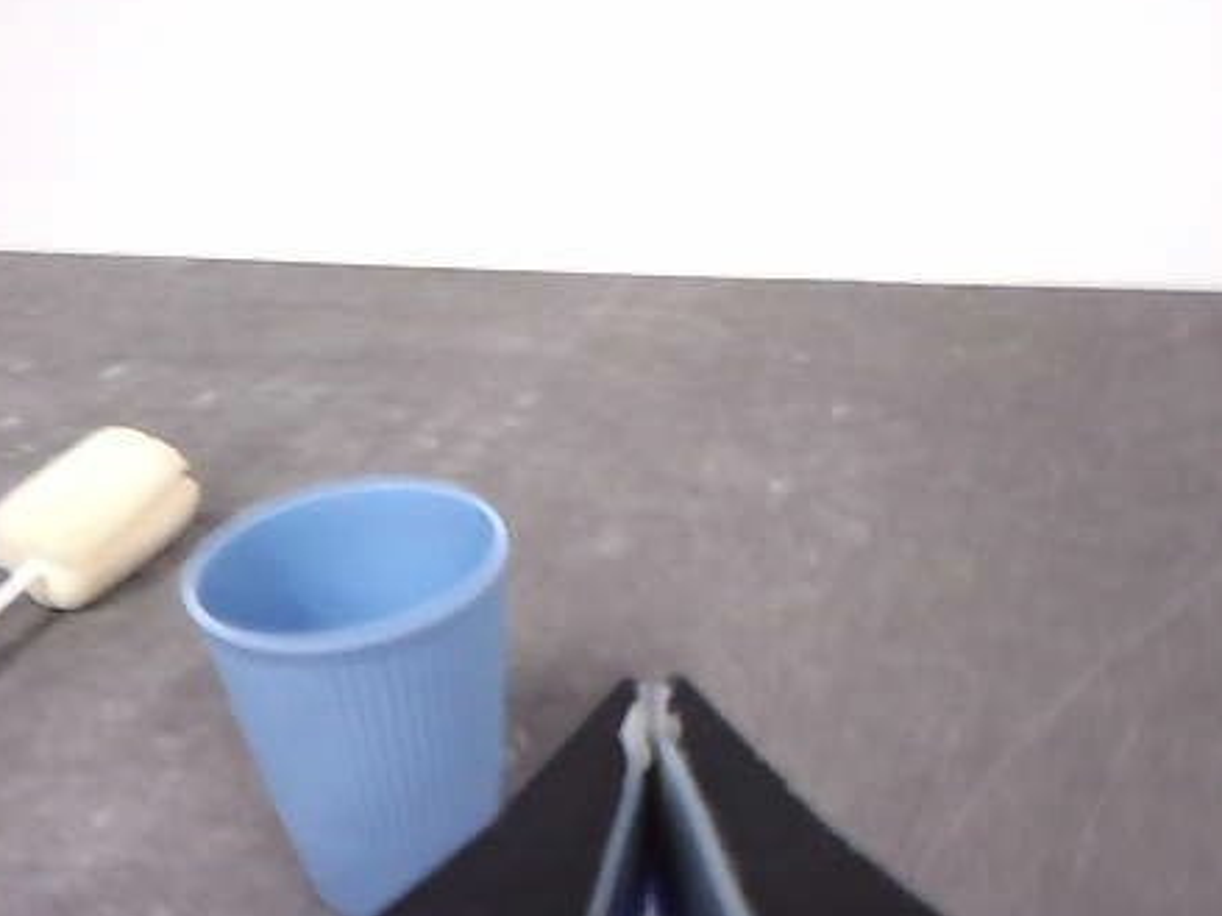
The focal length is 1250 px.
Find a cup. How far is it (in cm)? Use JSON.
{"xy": [368, 680], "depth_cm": 30.2}
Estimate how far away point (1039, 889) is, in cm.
35.0
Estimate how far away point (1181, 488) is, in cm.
53.7
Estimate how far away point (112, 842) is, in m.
0.39
